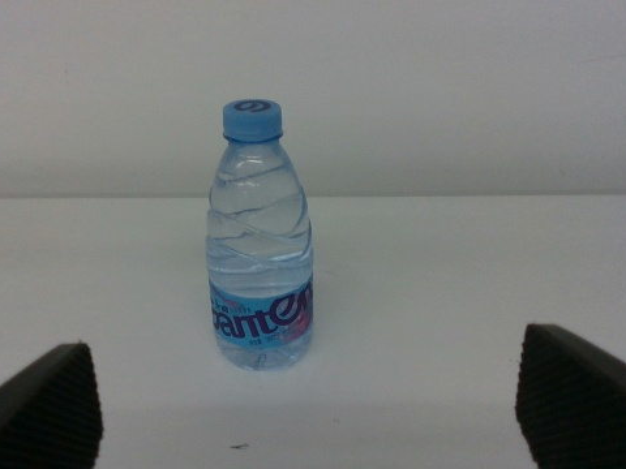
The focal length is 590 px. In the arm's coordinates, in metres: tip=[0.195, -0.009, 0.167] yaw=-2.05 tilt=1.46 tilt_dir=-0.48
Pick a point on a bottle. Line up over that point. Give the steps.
Bottle: pixel (260, 258)
Spot straight below the gripper: below the picture
Gap right in the picture ≈ -0.021 m
Gap up in the picture ≈ 0.188 m
Picture right, in the arm's axes = (cos(yaw), sin(yaw)) = (cos(-2.05), sin(-2.05)) = (-0.461, -0.887)
Picture up, in the arm's axes = (-sin(yaw), cos(yaw)) = (0.887, -0.461)
Move = gap right × picture right + gap up × picture up = -0.021 × (-0.461, -0.887) + 0.188 × (0.887, -0.461) = (0.176, -0.068) m
Target = tip + move = (0.195, -0.009) + (0.176, -0.068) = (0.371, -0.077) m
Length of the move = √(0.176² + (-0.068)²) = 0.189 m
Lined up before moving (within 0.02 m)? 0.189 ≥ 0.02, so no
